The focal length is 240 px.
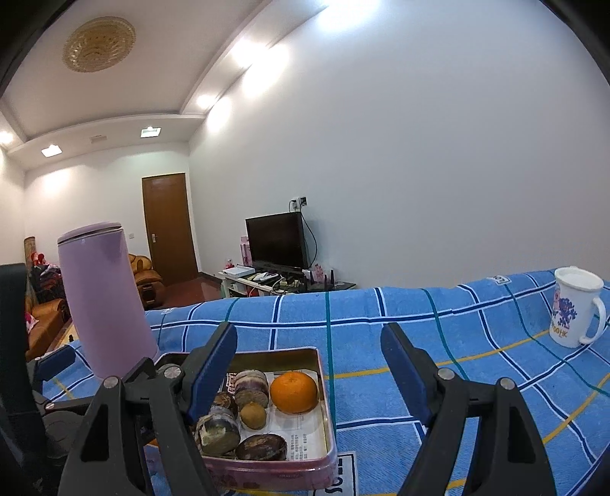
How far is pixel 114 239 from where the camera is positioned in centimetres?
23.0

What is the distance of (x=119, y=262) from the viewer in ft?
0.813

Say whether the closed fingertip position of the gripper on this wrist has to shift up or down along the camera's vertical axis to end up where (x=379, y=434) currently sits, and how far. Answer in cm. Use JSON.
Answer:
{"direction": "down", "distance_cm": 11.4}

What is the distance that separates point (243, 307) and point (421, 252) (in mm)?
1151

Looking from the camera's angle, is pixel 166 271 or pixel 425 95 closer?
pixel 425 95

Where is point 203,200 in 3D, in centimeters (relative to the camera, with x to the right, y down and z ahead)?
(-167.8, -99.9, 340.6)

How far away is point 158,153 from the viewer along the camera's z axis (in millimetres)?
3367

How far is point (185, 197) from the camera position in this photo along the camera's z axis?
12.618 feet

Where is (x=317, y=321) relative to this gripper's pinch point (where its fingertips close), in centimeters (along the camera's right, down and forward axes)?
(1.2, 4.5, 19.2)

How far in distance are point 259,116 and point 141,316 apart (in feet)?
7.674

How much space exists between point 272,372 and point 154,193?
14.411 feet

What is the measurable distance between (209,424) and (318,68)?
6.761ft

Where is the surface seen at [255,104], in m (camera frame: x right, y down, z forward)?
(-0.552, -1.663, 2.002)

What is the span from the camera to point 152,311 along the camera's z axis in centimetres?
40.6

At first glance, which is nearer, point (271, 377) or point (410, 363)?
point (410, 363)

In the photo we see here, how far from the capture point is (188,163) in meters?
3.801

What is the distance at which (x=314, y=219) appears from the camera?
1772mm

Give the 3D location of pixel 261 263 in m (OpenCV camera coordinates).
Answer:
(-0.444, 0.003, 2.188)

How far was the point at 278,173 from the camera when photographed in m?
1.964

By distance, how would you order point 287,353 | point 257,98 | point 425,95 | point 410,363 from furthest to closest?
point 257,98
point 425,95
point 287,353
point 410,363

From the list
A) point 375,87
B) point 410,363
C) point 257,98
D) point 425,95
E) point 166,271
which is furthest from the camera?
point 166,271

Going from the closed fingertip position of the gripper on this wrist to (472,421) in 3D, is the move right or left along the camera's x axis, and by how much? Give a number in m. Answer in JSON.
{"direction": "right", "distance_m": 0.148}

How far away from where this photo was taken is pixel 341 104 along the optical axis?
1342mm

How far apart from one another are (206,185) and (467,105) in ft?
11.242

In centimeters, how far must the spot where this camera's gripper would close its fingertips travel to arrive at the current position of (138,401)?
9.7

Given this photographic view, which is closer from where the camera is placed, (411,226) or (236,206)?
(411,226)

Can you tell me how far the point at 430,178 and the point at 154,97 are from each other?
3.450 m
